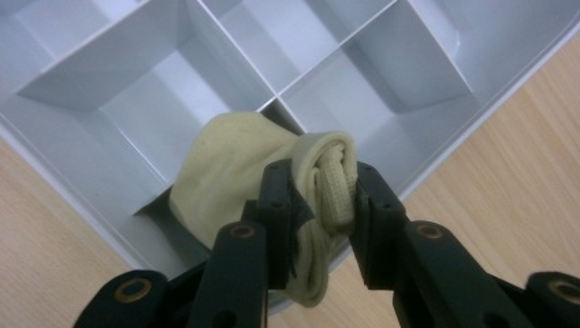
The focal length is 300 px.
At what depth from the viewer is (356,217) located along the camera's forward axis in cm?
8.6

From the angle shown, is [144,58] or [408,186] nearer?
[408,186]

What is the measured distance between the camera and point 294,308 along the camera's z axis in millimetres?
187

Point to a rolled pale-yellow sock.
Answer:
[235,175]

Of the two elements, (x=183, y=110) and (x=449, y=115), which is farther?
(x=183, y=110)

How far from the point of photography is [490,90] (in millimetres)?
136

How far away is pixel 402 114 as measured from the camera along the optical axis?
0.627ft

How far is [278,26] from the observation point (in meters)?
0.181

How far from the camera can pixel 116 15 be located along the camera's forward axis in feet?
0.539

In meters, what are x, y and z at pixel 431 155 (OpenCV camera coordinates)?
(0.059, -0.004, 0.124)

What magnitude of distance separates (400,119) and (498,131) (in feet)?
0.279

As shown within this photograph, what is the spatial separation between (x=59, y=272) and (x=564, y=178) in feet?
1.139

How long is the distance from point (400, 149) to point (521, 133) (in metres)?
0.131

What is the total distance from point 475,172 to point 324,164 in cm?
17.1

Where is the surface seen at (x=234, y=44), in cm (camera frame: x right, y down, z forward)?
(-2.2, -4.9, 12.1)

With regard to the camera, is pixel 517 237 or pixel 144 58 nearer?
pixel 144 58

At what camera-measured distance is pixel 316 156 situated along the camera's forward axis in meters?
0.093

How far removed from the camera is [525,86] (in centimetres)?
21.9
